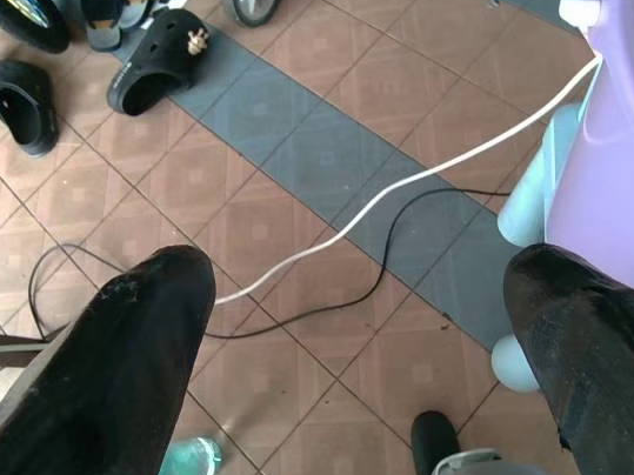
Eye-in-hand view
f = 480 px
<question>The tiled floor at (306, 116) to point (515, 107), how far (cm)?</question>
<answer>The real-world distance between the tiled floor at (306, 116) and point (515, 107) is approximately 40.5 cm.</answer>
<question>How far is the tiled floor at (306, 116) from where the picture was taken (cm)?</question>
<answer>From the viewpoint of this photo, the tiled floor at (306, 116) is 98.2 cm away.</answer>
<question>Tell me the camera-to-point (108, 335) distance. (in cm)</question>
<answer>Point (108, 335) sits 6.6 cm from the camera.</answer>
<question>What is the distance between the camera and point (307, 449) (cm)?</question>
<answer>The z-distance from the camera to point (307, 449) is 78.8 cm.</answer>
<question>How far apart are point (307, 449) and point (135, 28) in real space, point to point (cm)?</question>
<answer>The real-world distance between point (307, 449) and point (135, 28) is approximately 101.6 cm.</answer>
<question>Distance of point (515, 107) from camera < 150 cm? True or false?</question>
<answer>True.</answer>
